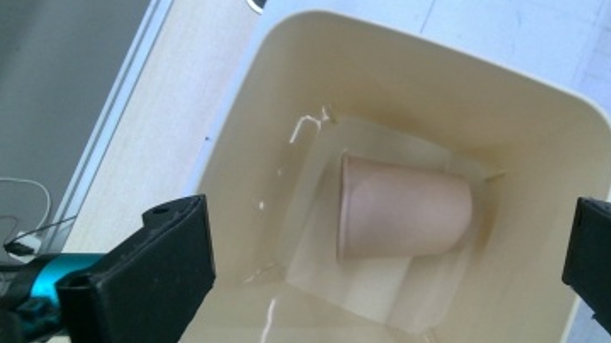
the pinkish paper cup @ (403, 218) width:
5.9 cm.
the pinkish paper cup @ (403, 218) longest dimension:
8.5 cm.
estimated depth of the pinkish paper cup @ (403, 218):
22.5 cm.
